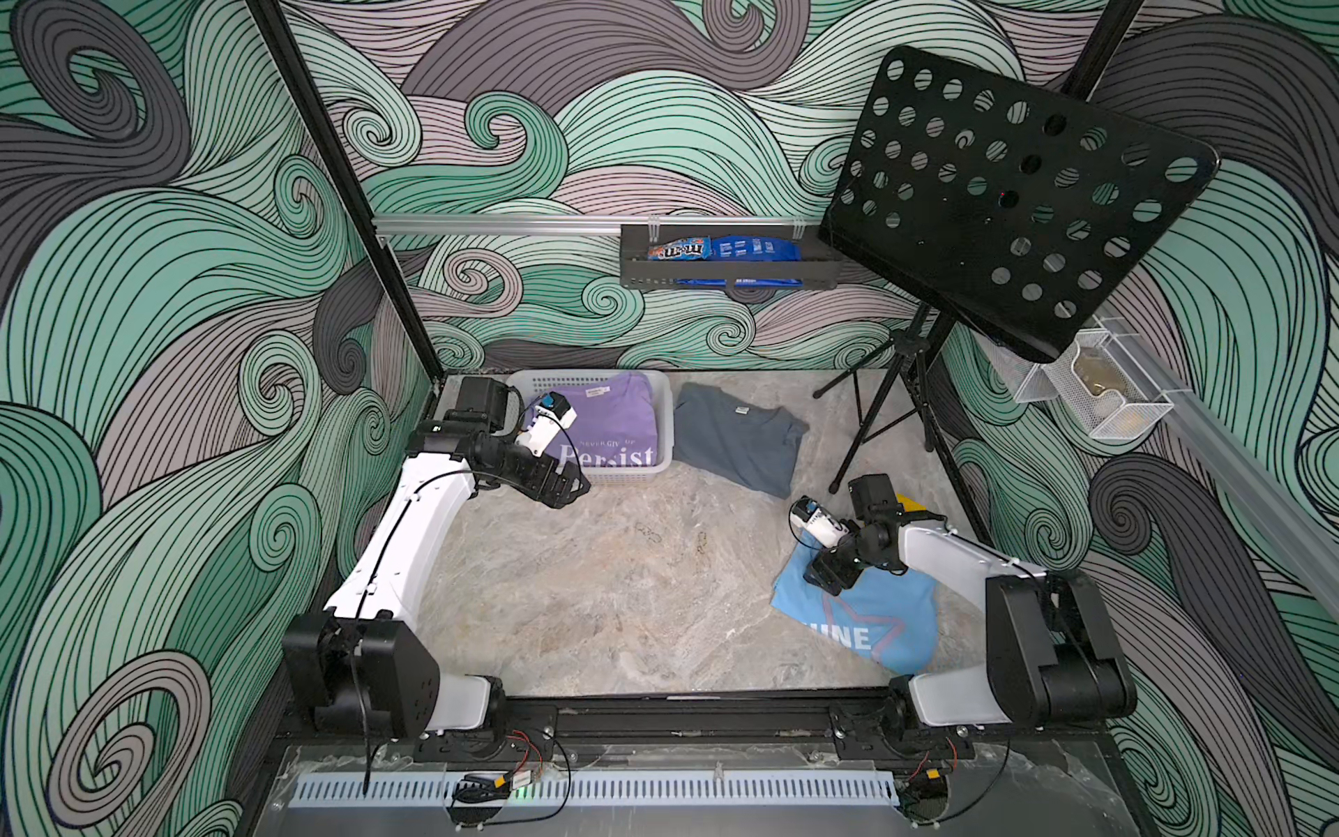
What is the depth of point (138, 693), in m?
0.552
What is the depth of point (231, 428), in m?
0.670
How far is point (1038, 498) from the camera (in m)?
0.899
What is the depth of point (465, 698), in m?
0.597
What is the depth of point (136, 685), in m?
0.549
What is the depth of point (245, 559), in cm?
69.7
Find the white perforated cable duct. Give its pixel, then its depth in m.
(305, 790), 0.702 m
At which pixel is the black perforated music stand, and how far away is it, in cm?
(982, 195), 66.4 cm
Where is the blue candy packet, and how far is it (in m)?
(743, 248), 0.937 m
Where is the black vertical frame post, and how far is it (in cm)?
(300, 68), 76.7 cm
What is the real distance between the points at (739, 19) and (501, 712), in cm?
102.7
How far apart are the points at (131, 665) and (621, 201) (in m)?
0.944
